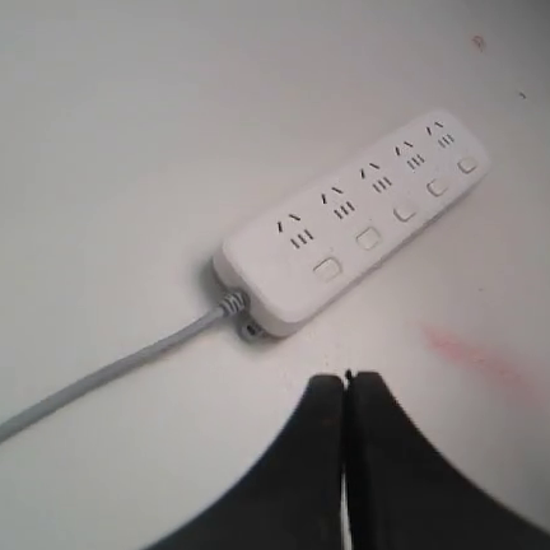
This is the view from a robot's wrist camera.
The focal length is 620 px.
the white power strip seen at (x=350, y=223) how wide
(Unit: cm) Approximately 7.1 cm
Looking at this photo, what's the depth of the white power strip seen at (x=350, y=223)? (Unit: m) Approximately 0.427 m
